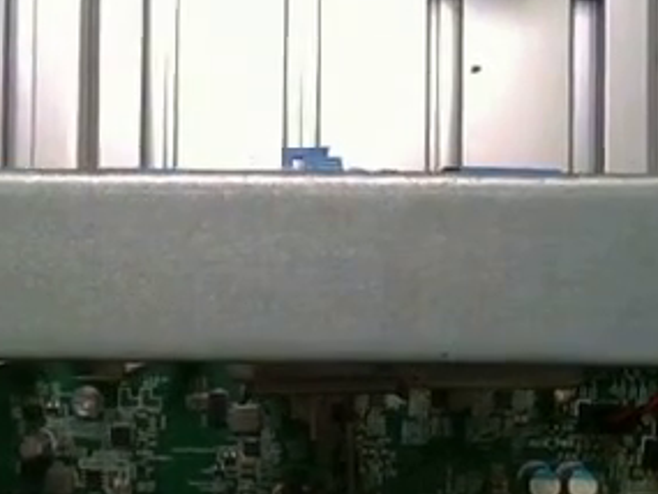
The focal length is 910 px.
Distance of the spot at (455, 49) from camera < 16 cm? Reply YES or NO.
NO
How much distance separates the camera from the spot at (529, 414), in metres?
0.230 m
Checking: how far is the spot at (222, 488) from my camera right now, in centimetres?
22.5 cm
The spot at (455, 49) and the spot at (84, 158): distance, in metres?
0.107 m
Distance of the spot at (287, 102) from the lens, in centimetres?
25.2 cm
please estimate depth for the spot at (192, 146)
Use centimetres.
25.0 cm
